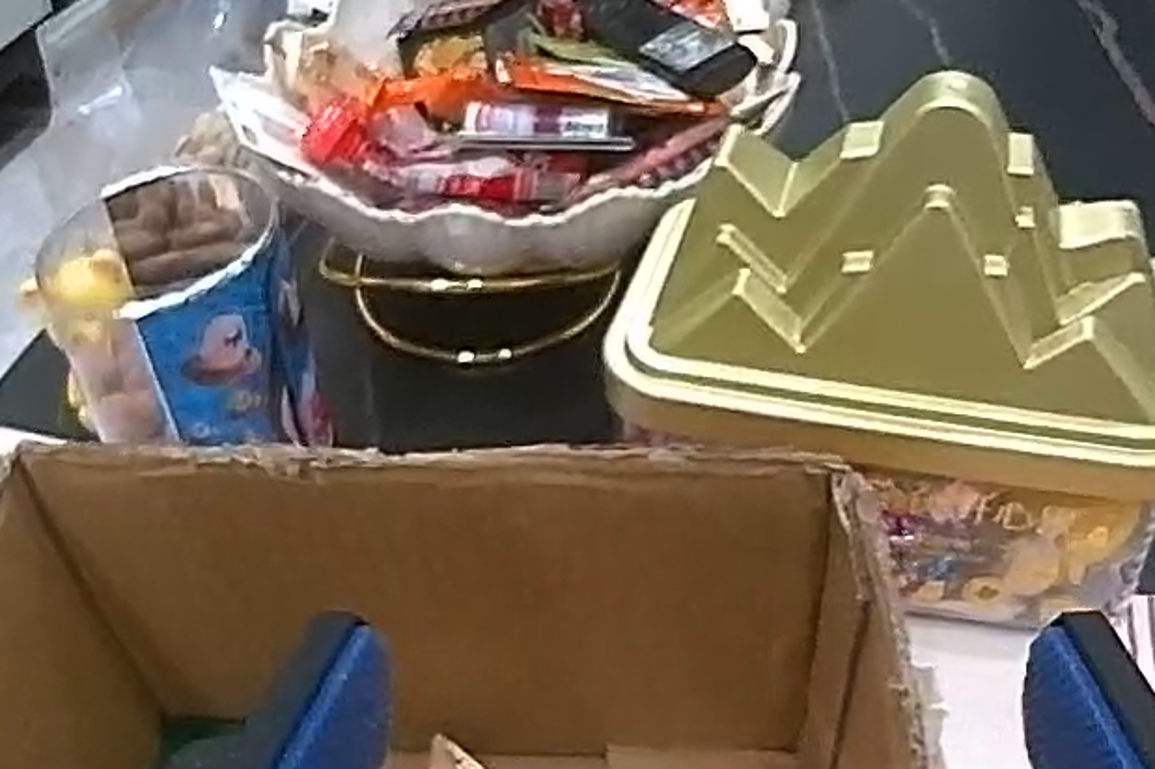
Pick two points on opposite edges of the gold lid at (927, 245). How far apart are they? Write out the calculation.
Physical size ≈ 12.8 cm
Edges: (892, 465), (955, 72)
Apparent size = √((955 - 892)² + (465 - 72)²) = 398 px
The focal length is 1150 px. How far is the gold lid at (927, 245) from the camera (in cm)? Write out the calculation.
Distance = focal length · physical size / apparent size = 1150 · 12.8 / 398 = 37.0 cm
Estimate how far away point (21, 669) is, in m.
0.266
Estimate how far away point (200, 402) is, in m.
0.383
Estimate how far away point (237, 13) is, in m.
0.608
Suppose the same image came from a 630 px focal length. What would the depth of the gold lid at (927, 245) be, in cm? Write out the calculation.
Distance = focal length · physical size / apparent size = 630 · 12.8 / 398 = 20.3 cm
